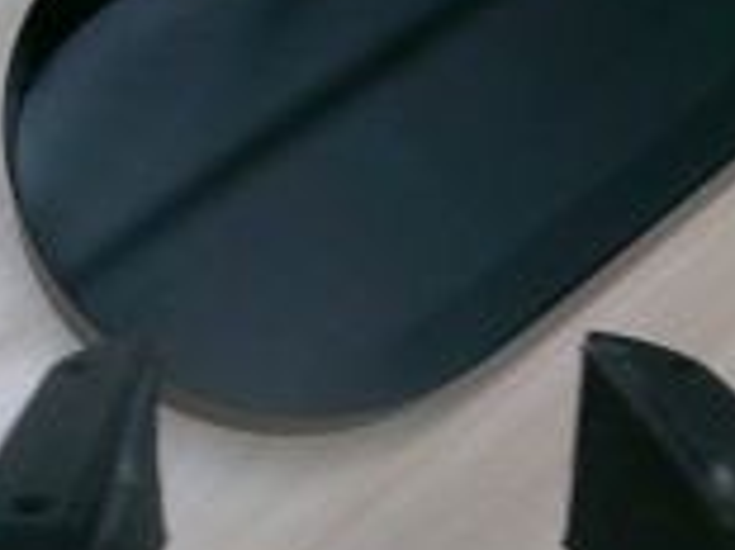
<question>Quick one: depth of pixel [623, 258] in m?</question>
<answer>0.312 meters</answer>
<question>Please report the distance between the lens and pixel [694, 248]. (in m)</question>
<answer>0.319 meters</answer>
<question>I want to know how far pixel [263, 277] is from the camera. (in m)</question>
<answer>0.282 meters</answer>
<question>Checking: how far is pixel [585, 45] from my camera right now in m?</question>
<answer>0.331 meters</answer>
<question>From where this photo was taken, how far away is pixel [329, 210] in m?</question>
<answer>0.293 meters</answer>
<question>Work out how far pixel [187, 73] is from the camera's viewpoint. (in m)</question>
<answer>0.294 meters</answer>
<question>What's the distance from my viewpoint to pixel [618, 173] in m?</question>
<answer>0.320 meters</answer>
